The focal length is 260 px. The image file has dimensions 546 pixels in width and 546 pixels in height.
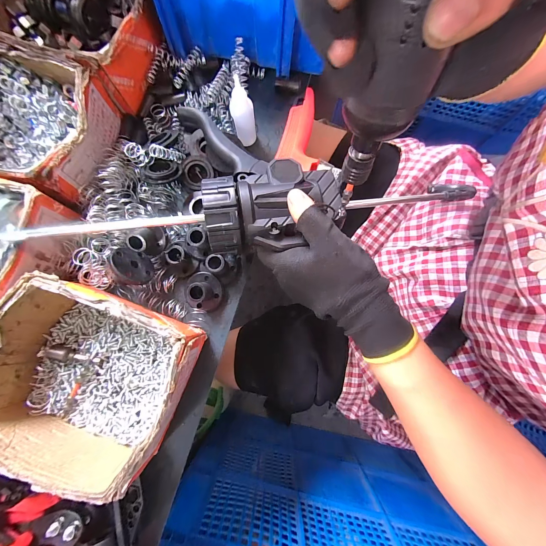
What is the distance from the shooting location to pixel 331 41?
10.2 centimetres

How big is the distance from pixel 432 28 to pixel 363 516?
670mm

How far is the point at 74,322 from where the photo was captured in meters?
0.268

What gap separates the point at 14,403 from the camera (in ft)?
0.798

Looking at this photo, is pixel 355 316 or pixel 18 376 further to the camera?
pixel 18 376

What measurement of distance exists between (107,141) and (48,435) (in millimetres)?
306

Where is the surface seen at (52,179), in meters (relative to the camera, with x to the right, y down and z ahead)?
(-0.214, -0.091, 0.249)

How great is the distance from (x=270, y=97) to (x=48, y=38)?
0.256 meters

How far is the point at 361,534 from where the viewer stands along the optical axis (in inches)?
17.30

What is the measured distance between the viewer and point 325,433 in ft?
2.486

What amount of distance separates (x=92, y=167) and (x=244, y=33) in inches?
9.39

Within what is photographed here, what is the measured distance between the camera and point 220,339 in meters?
0.284

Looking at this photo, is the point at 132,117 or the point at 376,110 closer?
the point at 376,110

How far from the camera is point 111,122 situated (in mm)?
303

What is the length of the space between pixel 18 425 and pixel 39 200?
203 mm

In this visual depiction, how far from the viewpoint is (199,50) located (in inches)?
12.65

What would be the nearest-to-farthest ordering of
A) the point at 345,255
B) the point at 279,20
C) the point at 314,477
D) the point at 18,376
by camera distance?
the point at 345,255 → the point at 18,376 → the point at 279,20 → the point at 314,477

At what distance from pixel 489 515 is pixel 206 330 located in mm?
272

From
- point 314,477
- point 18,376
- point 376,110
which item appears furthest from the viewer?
point 314,477

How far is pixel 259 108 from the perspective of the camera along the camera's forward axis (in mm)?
338

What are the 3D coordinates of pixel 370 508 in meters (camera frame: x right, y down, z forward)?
(0.185, 0.450, 0.489)

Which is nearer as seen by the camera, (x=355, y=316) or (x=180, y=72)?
(x=355, y=316)

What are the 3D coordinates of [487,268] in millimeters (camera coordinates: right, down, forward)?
(184, -4, 220)
